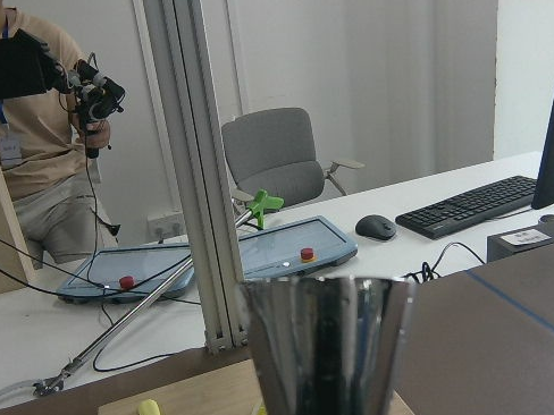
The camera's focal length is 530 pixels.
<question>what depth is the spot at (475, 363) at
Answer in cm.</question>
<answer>65.0</answer>
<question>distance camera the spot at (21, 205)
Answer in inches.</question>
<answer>60.1</answer>
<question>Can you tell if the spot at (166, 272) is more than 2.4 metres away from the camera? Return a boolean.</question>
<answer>False</answer>
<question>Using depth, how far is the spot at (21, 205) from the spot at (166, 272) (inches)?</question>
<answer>25.1</answer>
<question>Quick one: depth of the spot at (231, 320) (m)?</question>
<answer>0.715</answer>
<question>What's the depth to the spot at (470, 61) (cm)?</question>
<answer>236.9</answer>
